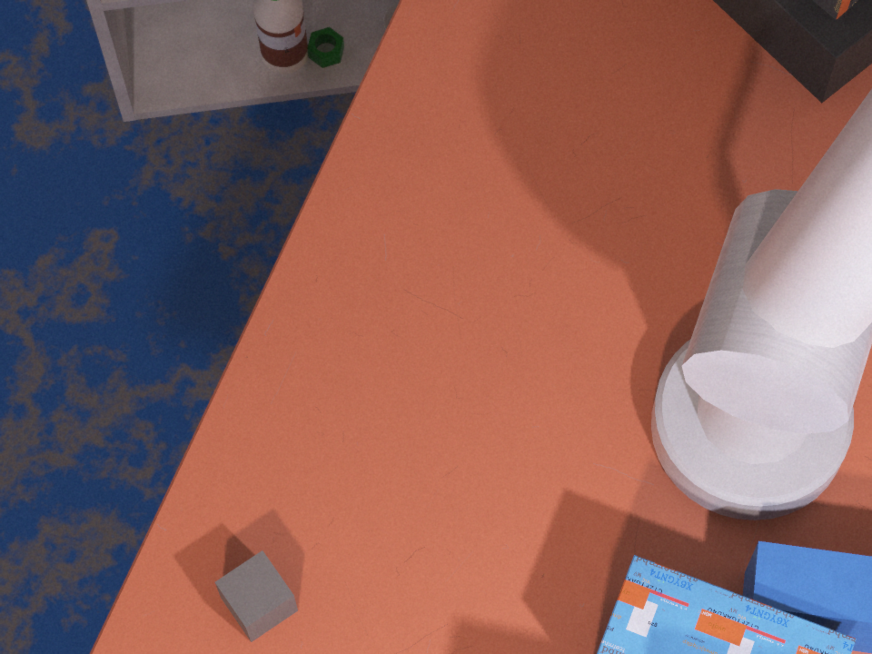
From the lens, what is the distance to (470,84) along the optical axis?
1392mm

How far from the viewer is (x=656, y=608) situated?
1.168 meters

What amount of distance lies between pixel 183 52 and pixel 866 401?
1.300m

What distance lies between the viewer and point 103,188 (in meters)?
2.357

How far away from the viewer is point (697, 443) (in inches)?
49.26

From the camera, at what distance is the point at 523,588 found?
1.253 metres

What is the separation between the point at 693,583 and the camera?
3.851 feet

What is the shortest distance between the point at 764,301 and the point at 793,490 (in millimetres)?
213

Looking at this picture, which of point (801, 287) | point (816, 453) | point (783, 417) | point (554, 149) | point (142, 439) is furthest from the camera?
point (142, 439)

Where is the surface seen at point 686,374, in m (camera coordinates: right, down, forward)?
(0.136, 0.026, 1.122)

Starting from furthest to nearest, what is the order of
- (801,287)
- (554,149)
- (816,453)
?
(554,149) → (816,453) → (801,287)

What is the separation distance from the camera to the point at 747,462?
1.246m

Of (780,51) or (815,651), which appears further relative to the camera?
(780,51)

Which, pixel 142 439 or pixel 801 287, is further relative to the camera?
pixel 142 439

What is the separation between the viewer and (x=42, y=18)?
2.447 m

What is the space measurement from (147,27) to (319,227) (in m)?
1.142

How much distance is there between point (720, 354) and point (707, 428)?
0.552 ft

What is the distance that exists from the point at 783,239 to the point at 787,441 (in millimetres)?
226

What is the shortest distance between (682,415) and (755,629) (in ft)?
0.503

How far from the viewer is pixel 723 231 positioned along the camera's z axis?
1.347 metres

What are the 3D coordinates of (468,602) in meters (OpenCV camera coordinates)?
(0.020, 0.167, 1.249)

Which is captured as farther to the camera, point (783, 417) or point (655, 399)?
point (655, 399)

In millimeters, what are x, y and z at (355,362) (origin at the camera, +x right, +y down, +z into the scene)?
(-51, 23, 1312)
